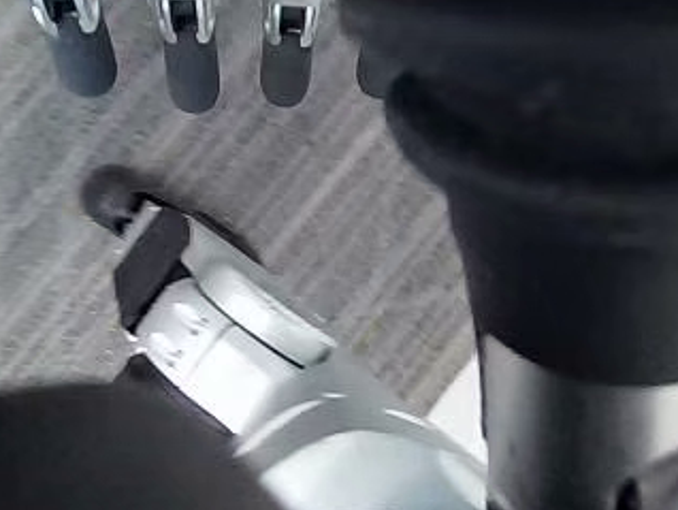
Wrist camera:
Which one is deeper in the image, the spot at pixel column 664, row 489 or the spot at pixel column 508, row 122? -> the spot at pixel column 664, row 489
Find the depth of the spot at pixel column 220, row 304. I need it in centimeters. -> roughly 29.2 centimetres
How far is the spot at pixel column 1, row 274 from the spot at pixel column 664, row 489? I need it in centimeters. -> roughly 58.8 centimetres
